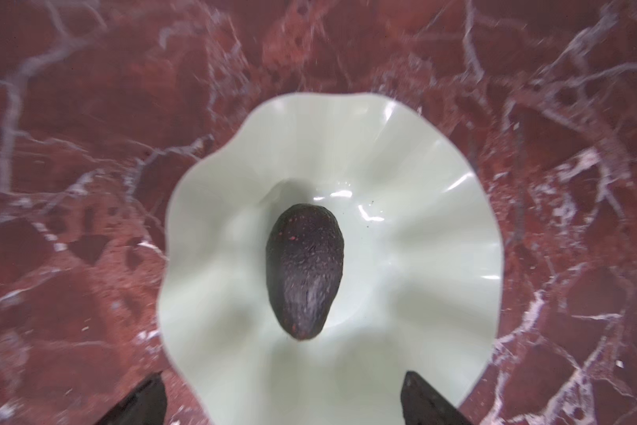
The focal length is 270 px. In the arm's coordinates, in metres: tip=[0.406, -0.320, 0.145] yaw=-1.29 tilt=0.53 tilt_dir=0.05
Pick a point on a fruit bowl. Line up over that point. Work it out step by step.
Fruit bowl: pixel (303, 401)
Going straight down, the gripper lands at: (259, 312)
Error right in the picture ≈ 0.031 m
Error up in the picture ≈ -0.053 m
Picture right, in the arm's axes = (cos(yaw), sin(yaw)) = (cos(-1.29), sin(-1.29)) = (0.277, -0.961)
Picture up, in the arm's axes = (-sin(yaw), cos(yaw)) = (0.961, 0.277)
Move = error right · picture right + error up · picture up = 0.031 · (0.277, -0.961) + (-0.053) · (0.961, 0.277) = (-0.042, -0.044) m
Goal = tip + move = (0.406, -0.320) + (-0.042, -0.044) = (0.364, -0.364) m
Length of the move = √((-0.042)² + (-0.044)²) = 0.061 m
Lined up before the move (within 0.02 m)? 0.061 ≥ 0.02, so no
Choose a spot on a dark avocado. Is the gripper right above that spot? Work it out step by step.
Dark avocado: pixel (306, 243)
Going straight down, the gripper lands at: (259, 312)
Error right in the picture ≈ 0.028 m
Error up in the picture ≈ 0.051 m
Picture right, in the arm's axes = (cos(yaw), sin(yaw)) = (cos(-1.29), sin(-1.29)) = (0.277, -0.961)
Picture up, in the arm's axes = (-sin(yaw), cos(yaw)) = (0.961, 0.277)
Move = error right · picture right + error up · picture up = 0.028 · (0.277, -0.961) + 0.051 · (0.961, 0.277) = (0.057, -0.013) m
Goal = tip + move = (0.406, -0.320) + (0.057, -0.013) = (0.463, -0.333) m
Length of the move = √(0.057² + (-0.013)²) = 0.058 m
Lined up (within 0.02 m)? 0.058 ≥ 0.02, so no
